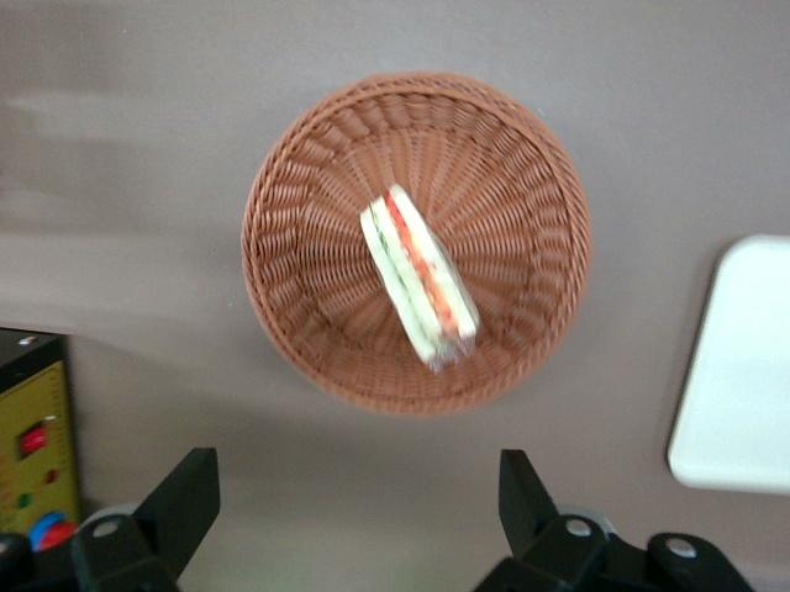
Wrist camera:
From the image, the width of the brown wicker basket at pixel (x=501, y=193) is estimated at 28.6 centimetres.
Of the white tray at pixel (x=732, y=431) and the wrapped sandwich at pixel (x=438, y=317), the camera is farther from the white tray.
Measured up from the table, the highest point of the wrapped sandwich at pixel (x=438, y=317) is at 12.5 centimetres.
